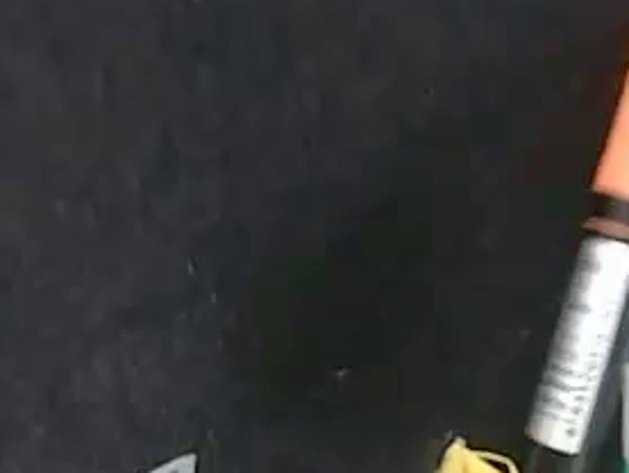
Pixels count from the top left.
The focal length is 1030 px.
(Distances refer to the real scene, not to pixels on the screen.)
The distance of point x=230, y=162 from point x=155, y=69 is about 1.6 centimeters.
In this image, the depth of point x=139, y=351 is roughly 14.1 centimeters.
Point x=123, y=355 sits 14.1 centimeters from the camera.
From point x=157, y=276 to point x=178, y=394 it is 1.7 centimeters.
Point x=378, y=226 sits 14.3 centimeters from the camera.
The depth of point x=157, y=276 is 14.0 centimeters.
